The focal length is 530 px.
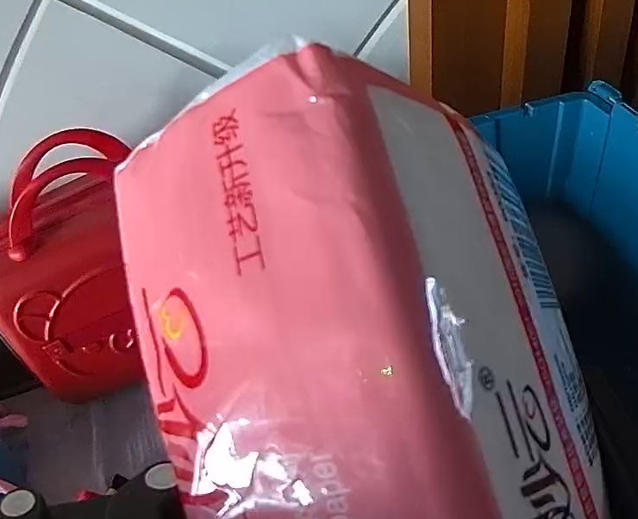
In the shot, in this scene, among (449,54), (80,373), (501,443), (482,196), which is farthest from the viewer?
(449,54)

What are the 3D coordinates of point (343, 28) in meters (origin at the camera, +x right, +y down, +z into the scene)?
(0.024, -0.312, 0.674)

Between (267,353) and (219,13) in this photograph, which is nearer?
(267,353)

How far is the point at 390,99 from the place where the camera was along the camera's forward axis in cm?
7.5

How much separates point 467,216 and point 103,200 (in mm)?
506

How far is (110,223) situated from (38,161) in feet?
0.390

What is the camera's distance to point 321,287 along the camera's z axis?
0.064 meters

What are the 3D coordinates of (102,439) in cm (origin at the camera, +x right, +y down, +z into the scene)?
(-27.4, 21.7, 58.7)

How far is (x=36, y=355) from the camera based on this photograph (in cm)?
53.0

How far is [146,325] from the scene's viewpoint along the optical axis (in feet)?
0.268

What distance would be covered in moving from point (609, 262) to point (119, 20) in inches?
23.82

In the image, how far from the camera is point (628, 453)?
7.6 centimetres

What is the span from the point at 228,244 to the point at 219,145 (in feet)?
0.049

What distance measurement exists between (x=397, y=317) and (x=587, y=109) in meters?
0.451

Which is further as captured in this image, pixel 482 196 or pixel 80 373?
pixel 80 373

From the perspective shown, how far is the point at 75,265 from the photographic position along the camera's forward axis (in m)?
0.494

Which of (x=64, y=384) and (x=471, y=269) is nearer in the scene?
(x=471, y=269)

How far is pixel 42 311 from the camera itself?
50.1 centimetres

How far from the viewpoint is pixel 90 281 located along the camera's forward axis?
508 mm

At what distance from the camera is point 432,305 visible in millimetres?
63

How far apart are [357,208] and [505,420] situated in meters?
0.033

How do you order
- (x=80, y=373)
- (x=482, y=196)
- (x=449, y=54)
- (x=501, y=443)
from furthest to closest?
1. (x=449, y=54)
2. (x=80, y=373)
3. (x=482, y=196)
4. (x=501, y=443)

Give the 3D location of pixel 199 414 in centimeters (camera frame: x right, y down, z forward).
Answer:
(-1.8, 2.2, 7.4)
